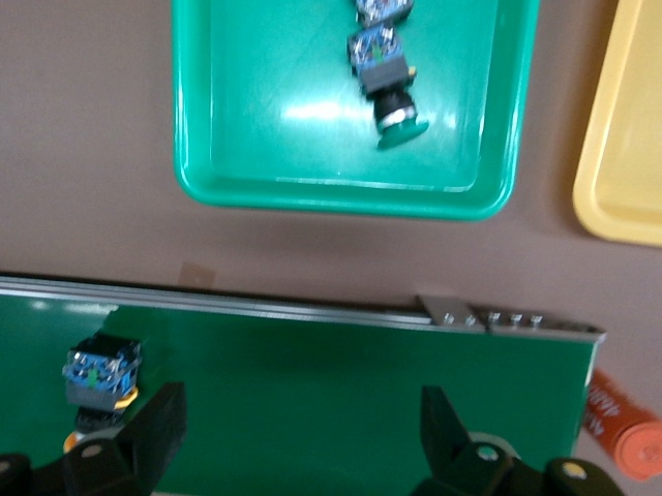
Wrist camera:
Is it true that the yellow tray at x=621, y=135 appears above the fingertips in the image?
Yep.
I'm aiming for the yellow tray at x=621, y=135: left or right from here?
Right, that's it.
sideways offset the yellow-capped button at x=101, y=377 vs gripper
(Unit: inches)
5.5 inches to the left or so.
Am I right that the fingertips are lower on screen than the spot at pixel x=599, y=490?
Nope.
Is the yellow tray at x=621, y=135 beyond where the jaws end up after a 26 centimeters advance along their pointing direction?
Nope
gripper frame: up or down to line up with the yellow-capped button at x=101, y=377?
The gripper should go down.
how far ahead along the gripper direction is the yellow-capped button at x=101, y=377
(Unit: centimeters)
9.2 centimeters forward.
